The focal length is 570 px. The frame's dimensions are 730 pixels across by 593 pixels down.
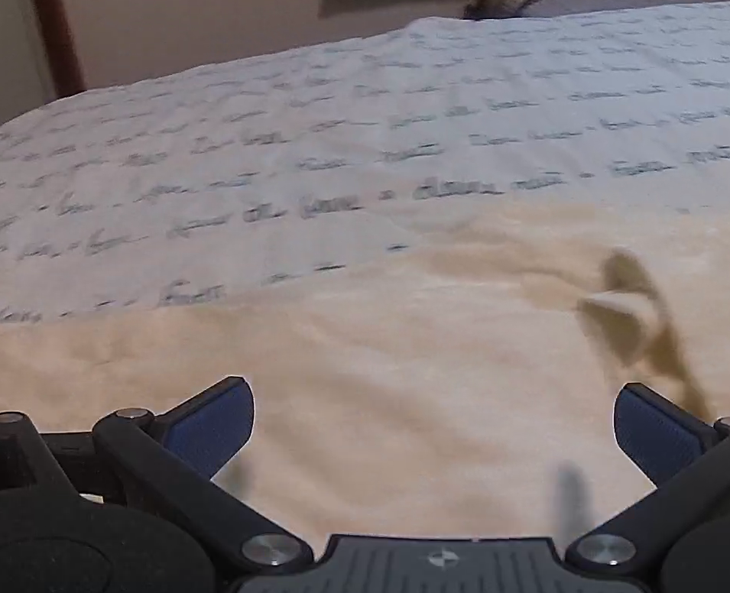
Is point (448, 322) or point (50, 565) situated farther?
point (448, 322)

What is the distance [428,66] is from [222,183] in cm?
27.0

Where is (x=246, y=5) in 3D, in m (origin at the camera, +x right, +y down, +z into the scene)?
(-0.334, -0.753, 1.345)

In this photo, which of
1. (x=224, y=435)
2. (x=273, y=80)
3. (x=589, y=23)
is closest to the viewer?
(x=224, y=435)

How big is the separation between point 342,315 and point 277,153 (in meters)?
0.225

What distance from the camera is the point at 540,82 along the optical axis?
47.1 cm

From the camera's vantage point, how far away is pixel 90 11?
1.307 m

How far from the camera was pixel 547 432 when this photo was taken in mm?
194

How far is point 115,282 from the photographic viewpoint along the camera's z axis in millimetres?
307

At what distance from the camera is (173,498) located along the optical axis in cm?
7.4

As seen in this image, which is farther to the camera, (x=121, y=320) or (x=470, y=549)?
(x=121, y=320)

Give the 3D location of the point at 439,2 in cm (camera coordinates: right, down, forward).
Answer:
(17.8, -76.9, 134.8)

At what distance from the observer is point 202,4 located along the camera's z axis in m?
1.333

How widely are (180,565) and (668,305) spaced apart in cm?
21.6

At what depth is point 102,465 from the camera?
0.294 feet

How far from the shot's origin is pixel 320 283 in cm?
26.0

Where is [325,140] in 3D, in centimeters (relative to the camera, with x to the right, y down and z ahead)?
(-3.2, -11.7, 42.1)

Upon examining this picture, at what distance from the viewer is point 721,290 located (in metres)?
0.225

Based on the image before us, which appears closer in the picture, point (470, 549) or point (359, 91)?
point (470, 549)

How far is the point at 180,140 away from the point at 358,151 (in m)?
0.173

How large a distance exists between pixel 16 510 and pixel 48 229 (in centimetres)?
35.9

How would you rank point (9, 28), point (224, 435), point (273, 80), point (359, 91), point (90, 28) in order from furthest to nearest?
point (90, 28) > point (9, 28) > point (273, 80) > point (359, 91) > point (224, 435)

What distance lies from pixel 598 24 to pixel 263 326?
0.634 m
